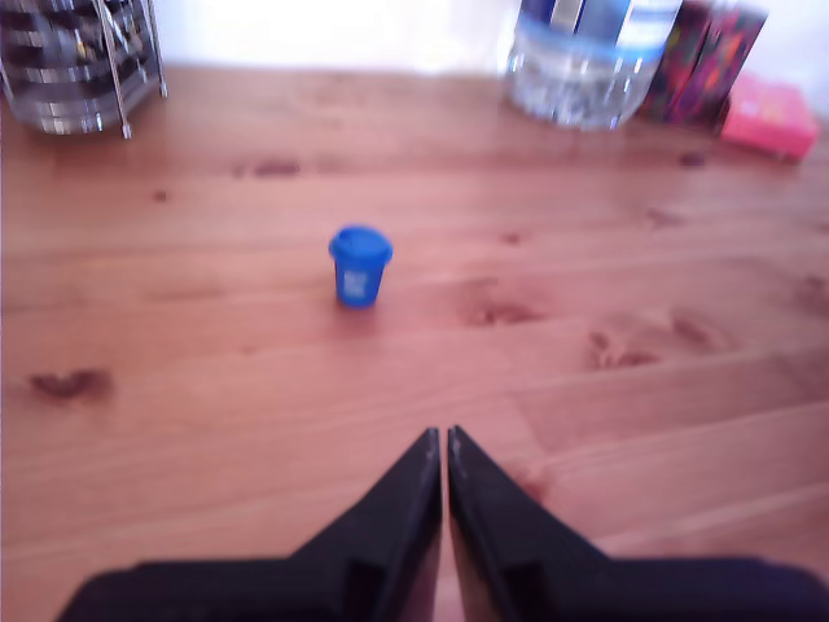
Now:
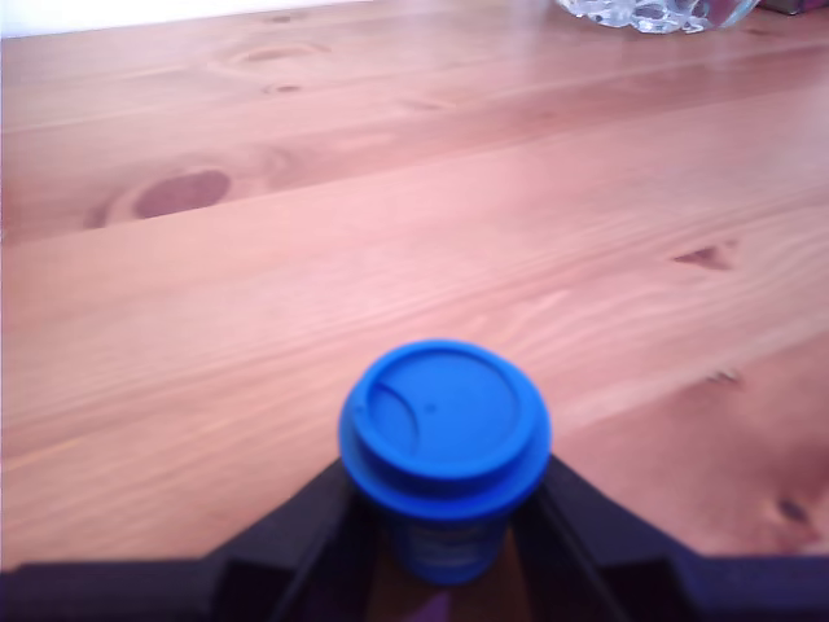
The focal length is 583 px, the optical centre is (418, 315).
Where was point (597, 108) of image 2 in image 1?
[503, 164]
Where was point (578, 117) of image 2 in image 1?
[489, 167]
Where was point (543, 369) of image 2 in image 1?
[420, 267]
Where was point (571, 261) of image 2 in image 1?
[451, 232]
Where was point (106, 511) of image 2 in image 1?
[248, 277]
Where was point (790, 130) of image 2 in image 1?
[600, 193]
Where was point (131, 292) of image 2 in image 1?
[254, 210]
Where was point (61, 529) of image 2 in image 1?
[232, 279]
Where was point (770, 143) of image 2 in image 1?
[583, 198]
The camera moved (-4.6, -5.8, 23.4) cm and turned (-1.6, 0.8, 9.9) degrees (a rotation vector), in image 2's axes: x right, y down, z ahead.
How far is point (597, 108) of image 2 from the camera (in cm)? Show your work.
In image 1: (503, 164)
Lens distortion: small
Without the rotation = (503, 164) rotated by (1.6, -0.8, -9.9) degrees = (467, 135)
Disparity in x = 467 - 597 = -130 px
Pixels from centre = 467 - 418 = 49 px
Depth = (focal length * move right - pixels from centre * move ahead) / disparity = (583 * (-4.6) - 49 * 23.4) / (-130) = (-2681.8 - 1146.6) / (-130) = -3828.4 / (-130) = 29.4 cm
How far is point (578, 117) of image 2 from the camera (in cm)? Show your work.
In image 1: (489, 167)
Lens distortion: small
Without the rotation = (489, 167) rotated by (1.6, -0.8, -9.9) degrees = (453, 140)
Disparity in x = 453 - 578 = -125 px
Pixels from centre = 453 - 418 = 35 px
Depth = (focal length * move right - pixels from centre * move ahead) / disparity = (583 * (-4.6) - 35 * 23.4) / (-125) = (-2681.8 - 819) / (-125) = -3500.8 / (-125) = 28.0 cm
